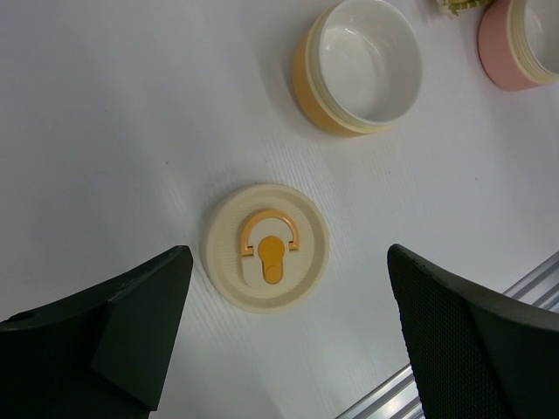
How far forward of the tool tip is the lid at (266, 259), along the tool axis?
Estimated 7.7 cm.

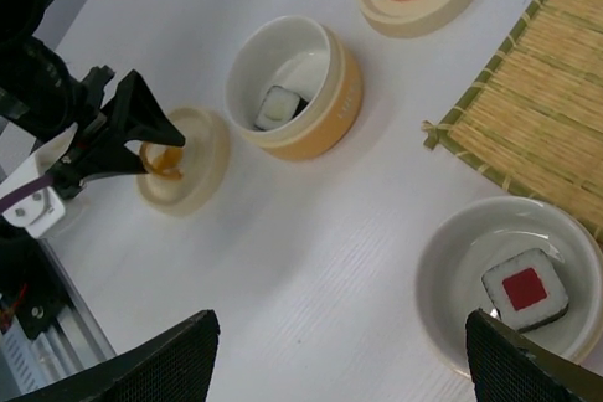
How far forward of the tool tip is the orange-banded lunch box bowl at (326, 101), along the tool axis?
Estimated 25.7 cm.

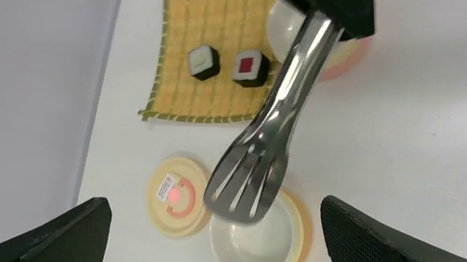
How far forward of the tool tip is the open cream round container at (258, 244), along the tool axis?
Estimated 14.3 cm.

